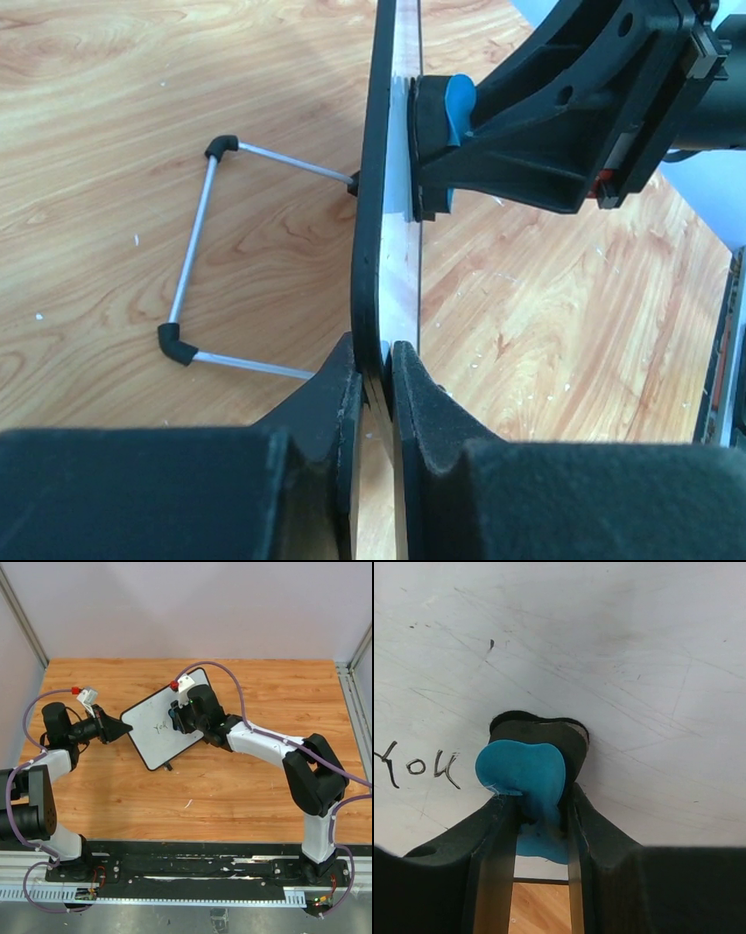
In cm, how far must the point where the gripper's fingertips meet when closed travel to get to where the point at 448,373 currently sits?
21.2

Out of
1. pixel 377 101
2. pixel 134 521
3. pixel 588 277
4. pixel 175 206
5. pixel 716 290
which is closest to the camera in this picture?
pixel 134 521

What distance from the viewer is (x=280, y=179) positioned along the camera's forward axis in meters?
0.356

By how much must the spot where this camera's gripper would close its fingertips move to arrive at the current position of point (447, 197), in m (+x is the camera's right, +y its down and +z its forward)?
(0.037, -0.063, 0.112)

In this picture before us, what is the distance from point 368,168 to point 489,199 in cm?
37.5

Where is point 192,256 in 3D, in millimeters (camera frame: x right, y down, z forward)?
(-105, -14, 294)

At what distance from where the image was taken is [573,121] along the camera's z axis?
214 millimetres

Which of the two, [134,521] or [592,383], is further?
[592,383]

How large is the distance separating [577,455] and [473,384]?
0.335m

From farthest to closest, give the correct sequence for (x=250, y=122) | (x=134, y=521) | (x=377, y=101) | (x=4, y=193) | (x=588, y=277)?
1. (x=588, y=277)
2. (x=250, y=122)
3. (x=4, y=193)
4. (x=377, y=101)
5. (x=134, y=521)

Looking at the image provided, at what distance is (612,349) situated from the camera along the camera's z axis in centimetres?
46.2

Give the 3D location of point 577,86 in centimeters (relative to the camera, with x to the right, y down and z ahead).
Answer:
(8.0, -7.6, 19.5)

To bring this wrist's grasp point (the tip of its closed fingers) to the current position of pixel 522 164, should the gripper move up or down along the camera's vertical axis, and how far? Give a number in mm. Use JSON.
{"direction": "up", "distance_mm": 74}

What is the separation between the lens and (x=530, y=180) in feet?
0.803

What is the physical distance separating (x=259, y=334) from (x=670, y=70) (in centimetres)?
23.5

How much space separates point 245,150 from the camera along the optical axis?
0.351m

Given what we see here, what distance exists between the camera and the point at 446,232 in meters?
0.418

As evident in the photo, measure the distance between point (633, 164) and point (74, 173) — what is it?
0.946 feet

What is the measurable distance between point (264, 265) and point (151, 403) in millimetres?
106

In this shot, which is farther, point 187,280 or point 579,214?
point 579,214

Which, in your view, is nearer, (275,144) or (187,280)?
(187,280)

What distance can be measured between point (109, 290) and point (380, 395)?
19.9cm

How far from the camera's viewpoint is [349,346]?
0.425 ft

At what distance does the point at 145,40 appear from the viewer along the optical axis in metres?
0.351

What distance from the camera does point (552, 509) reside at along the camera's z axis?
3.1 cm

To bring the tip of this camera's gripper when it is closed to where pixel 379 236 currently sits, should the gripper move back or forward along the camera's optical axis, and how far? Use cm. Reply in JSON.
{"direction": "back", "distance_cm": 3.7}

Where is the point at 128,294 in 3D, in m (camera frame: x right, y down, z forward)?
(-0.129, 0.008, 0.266)
